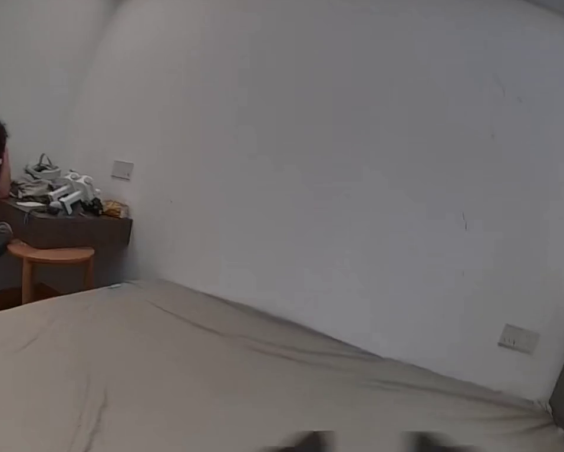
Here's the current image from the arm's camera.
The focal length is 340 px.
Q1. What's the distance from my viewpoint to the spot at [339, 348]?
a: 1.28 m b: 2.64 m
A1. a

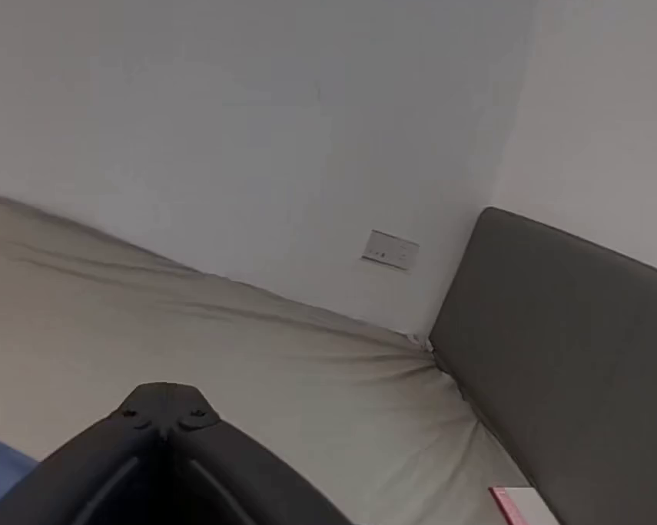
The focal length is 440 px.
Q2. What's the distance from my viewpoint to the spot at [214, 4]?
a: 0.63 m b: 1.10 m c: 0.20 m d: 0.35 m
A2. b

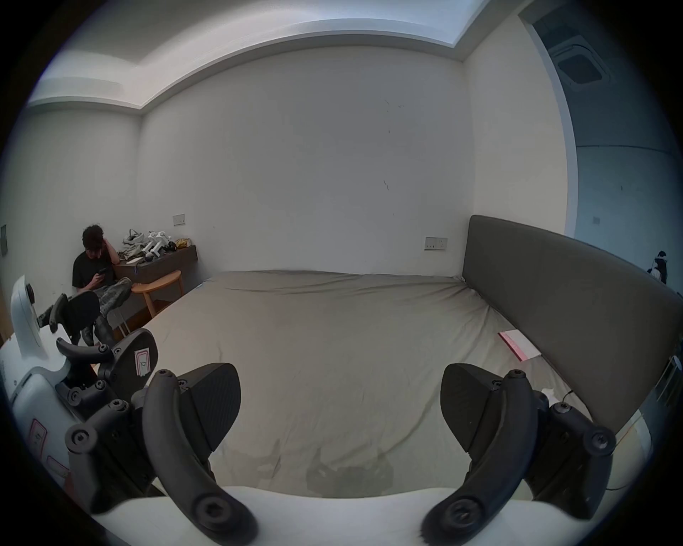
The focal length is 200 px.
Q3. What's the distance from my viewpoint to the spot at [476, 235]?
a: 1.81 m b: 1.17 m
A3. b

